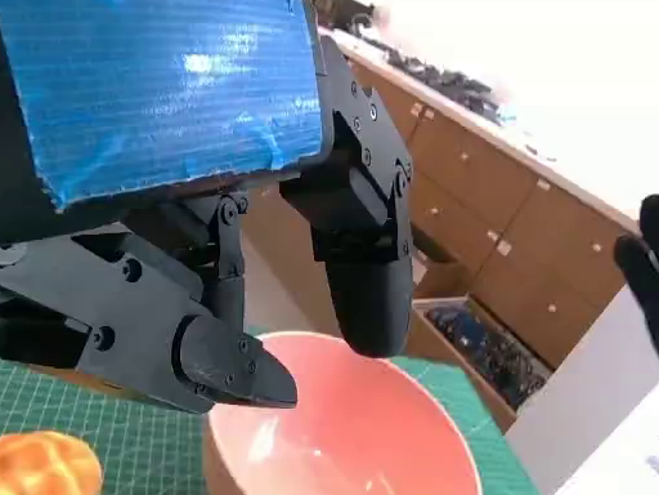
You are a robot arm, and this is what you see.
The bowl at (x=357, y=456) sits 407 mm from the camera.
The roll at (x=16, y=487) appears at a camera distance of 266 mm.
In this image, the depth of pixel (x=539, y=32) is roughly 2074 mm.
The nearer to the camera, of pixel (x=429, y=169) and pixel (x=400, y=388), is pixel (x=400, y=388).
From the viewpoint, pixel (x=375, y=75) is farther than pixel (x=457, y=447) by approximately 2082 mm.
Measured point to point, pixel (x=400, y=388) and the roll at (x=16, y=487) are 271 mm apart.
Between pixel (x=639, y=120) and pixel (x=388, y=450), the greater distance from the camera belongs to pixel (x=639, y=120).
